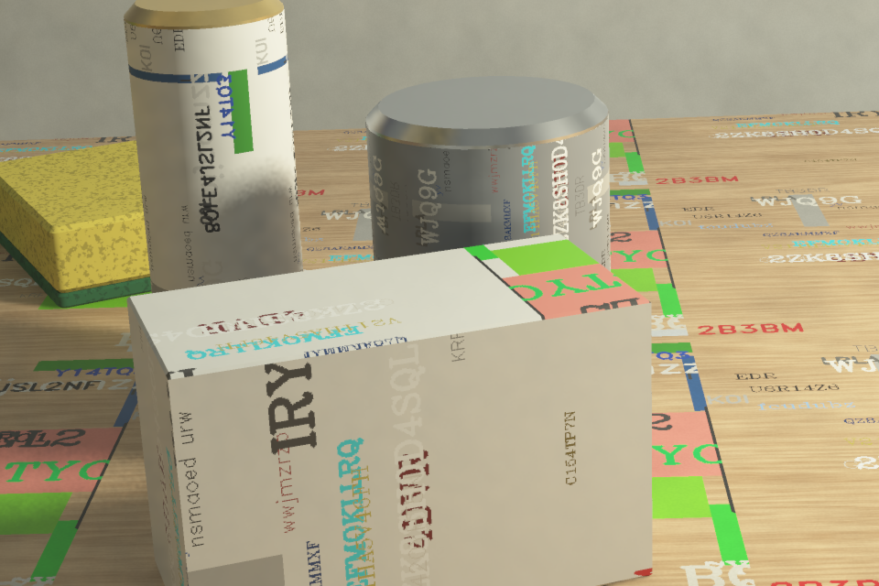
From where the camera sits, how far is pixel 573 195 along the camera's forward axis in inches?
21.13

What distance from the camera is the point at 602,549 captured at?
49.0 centimetres

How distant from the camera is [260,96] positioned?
59.8 centimetres

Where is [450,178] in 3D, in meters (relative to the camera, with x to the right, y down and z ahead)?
(0.003, -0.033, 0.527)

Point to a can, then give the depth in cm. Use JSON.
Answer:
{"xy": [213, 140], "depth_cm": 59.5}

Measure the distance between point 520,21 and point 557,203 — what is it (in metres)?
0.632

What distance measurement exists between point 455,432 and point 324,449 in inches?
1.36

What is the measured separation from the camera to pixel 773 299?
0.697 m

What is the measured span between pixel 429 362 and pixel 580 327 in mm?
41

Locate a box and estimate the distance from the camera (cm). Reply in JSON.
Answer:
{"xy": [401, 423], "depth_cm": 45.9}

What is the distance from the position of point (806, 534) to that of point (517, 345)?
0.114 metres

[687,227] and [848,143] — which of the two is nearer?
[687,227]

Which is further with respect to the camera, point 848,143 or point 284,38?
point 848,143

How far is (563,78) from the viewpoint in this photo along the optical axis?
3.807 feet

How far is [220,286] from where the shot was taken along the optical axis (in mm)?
495

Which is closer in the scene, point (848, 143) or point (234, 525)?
point (234, 525)

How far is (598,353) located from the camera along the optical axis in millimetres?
471

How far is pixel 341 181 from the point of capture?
874 mm

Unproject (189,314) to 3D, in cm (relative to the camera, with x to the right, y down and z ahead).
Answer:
(-6.5, 0.6, 47.5)
